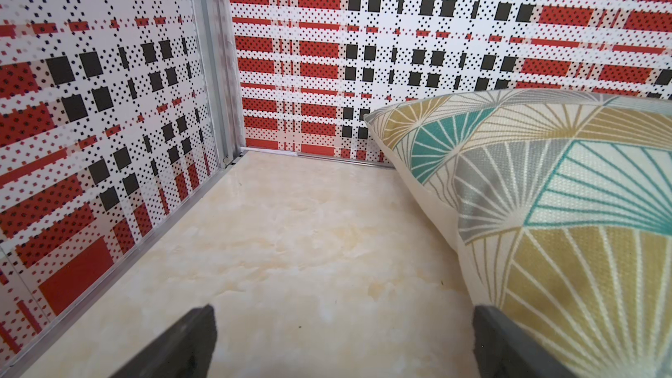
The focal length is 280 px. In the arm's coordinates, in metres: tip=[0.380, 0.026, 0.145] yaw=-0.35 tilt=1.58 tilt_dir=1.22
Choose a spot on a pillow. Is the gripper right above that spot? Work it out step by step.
Pillow: pixel (572, 190)
Going straight down, the gripper lands: below the image
Error right in the image ≈ 0.135 m
Error up in the image ≈ 0.075 m
Image right, in the arm's axes = (cos(yaw), sin(yaw)) = (cos(-0.35), sin(-0.35)) = (0.939, -0.343)
Image up, in the arm's axes = (-sin(yaw), cos(yaw)) = (0.343, 0.939)
Move = error right × image right + error up × image up = 0.135 × (0.939, -0.343) + 0.075 × (0.343, 0.939) = (0.152, 0.024) m
New position = tip + move = (0.380, 0.026) + (0.152, 0.024) = (0.532, 0.050) m
Distance to move = √(0.152² + 0.024²) = 0.154 m
Lined up (within 0.02 m)? 0.154 ≥ 0.02, so no
